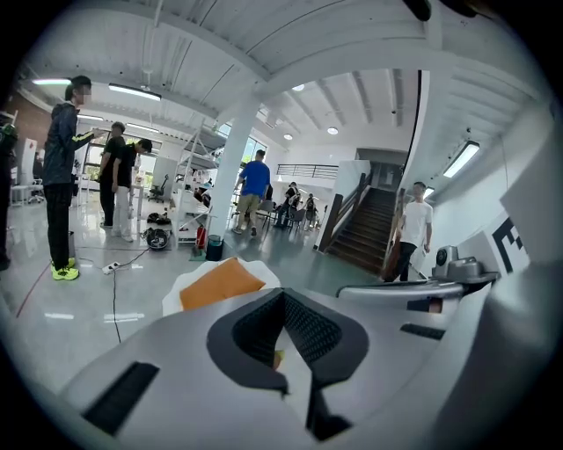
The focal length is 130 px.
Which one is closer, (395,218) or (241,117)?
(241,117)

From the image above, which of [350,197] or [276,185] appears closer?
[350,197]

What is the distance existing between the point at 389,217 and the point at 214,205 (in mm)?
4674

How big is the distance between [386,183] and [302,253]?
7.34 meters

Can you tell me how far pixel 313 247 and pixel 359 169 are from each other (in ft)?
9.85

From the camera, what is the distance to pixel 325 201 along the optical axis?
22.893 ft

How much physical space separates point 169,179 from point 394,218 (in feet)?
26.99

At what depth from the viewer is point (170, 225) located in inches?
94.20

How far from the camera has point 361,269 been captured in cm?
229.4

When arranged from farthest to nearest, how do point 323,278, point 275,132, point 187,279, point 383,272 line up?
point 275,132 > point 383,272 > point 323,278 > point 187,279

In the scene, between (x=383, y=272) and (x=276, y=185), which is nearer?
(x=383, y=272)

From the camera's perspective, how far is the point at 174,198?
240.3 centimetres

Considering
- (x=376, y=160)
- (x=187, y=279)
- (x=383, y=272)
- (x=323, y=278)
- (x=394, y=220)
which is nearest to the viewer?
(x=187, y=279)

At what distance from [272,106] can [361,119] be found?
14.979 ft

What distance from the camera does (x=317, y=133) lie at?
7067 mm

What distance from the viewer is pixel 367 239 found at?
2.86 m

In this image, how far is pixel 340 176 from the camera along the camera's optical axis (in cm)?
263.4

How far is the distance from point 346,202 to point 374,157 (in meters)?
5.34

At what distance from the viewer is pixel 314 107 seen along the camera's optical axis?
200.05 inches

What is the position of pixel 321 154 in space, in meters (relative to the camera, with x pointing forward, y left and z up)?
(7.074, -2.382, 4.110)

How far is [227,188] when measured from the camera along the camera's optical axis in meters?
1.86

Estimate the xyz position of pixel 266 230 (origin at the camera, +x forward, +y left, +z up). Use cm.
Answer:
(340.8, 38.0, -16.8)

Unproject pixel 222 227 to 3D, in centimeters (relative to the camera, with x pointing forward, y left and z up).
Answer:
(195.1, 90.5, -4.6)
